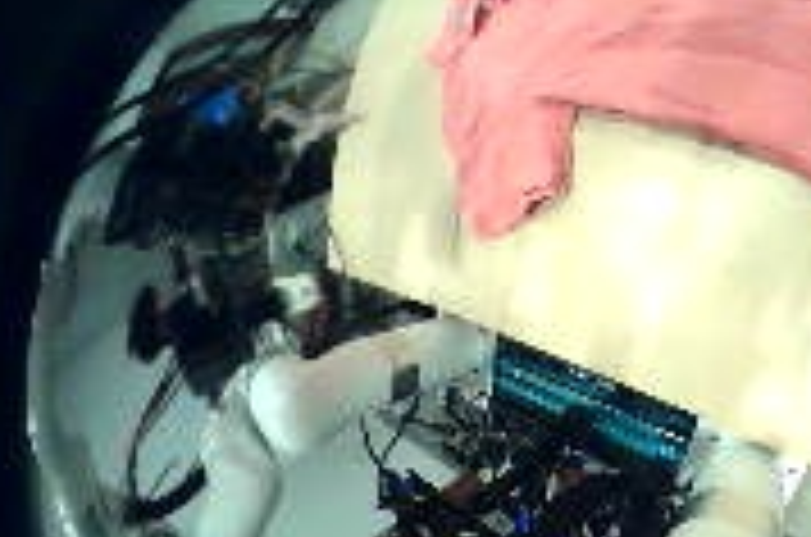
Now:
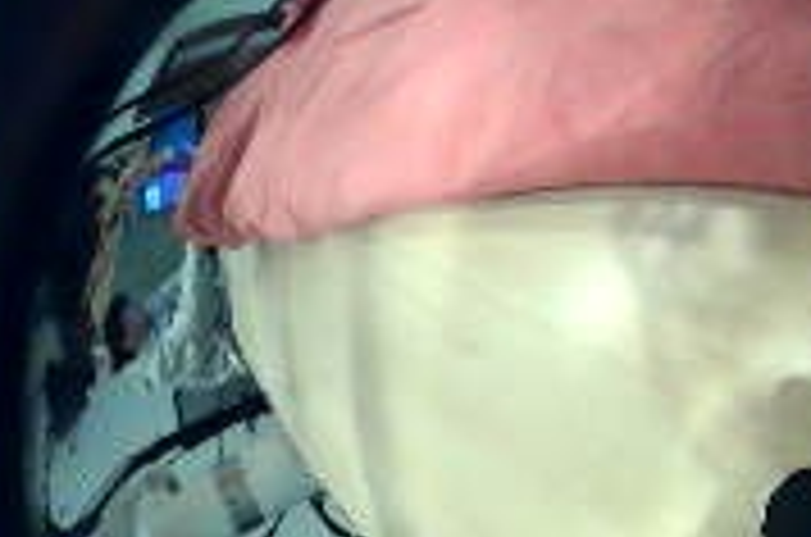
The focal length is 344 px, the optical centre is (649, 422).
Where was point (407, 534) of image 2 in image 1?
[653, 311]
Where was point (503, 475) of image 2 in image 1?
[773, 225]
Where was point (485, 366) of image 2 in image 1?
[773, 175]
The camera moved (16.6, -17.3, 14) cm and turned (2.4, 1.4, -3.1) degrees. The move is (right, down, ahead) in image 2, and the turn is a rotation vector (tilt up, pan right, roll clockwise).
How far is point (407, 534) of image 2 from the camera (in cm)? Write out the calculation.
Match in image 1: (653, 311)
Lens distortion: too large to triangulate
Estimated depth: about 19.8 cm
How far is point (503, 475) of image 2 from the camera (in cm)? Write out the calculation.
Match in image 1: (773, 225)
Lens distortion: too large to triangulate
Estimated depth: about 12.9 cm
